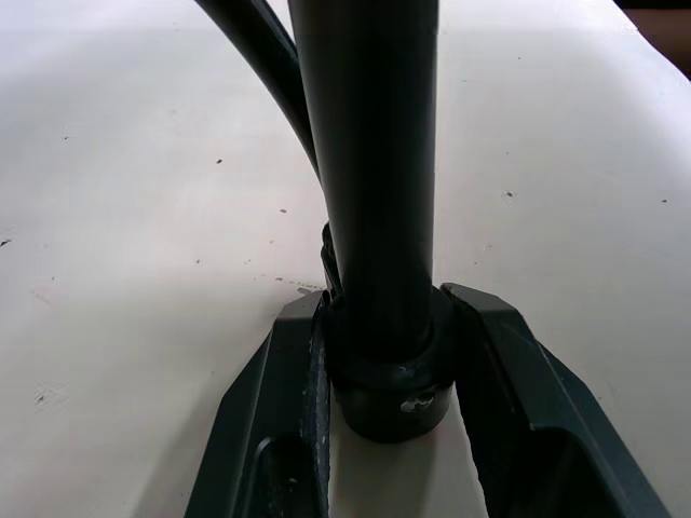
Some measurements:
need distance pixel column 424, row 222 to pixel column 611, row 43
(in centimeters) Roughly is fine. Estimated: 25 cm.
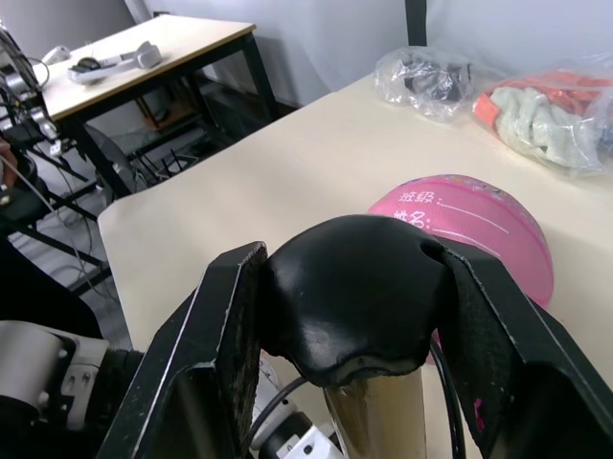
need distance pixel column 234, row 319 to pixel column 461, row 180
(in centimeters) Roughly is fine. Estimated: 29 cm.
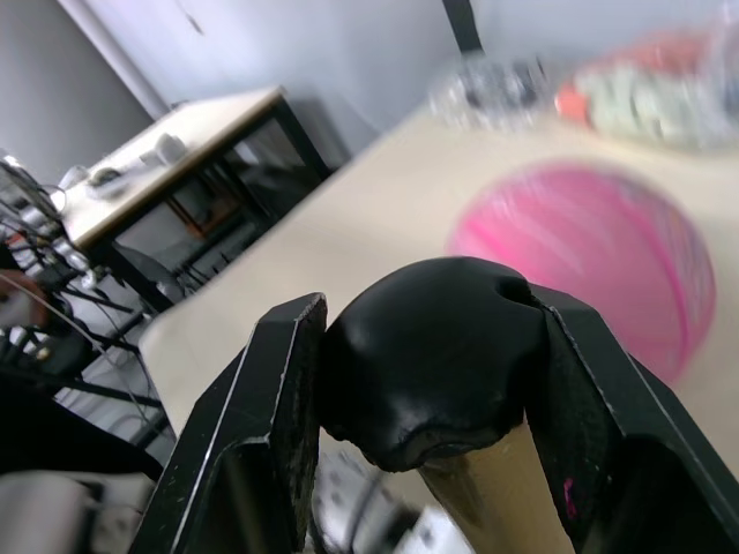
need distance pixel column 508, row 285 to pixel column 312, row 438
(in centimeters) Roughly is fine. Estimated: 5 cm.
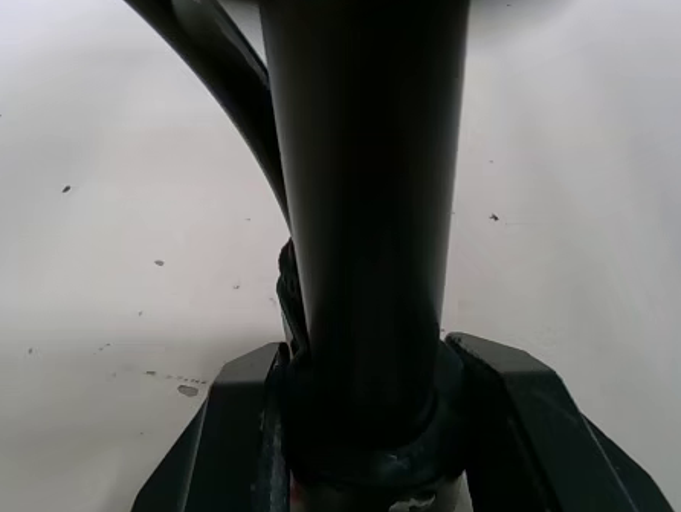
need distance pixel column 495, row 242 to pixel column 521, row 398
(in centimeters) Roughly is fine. Estimated: 8 cm.
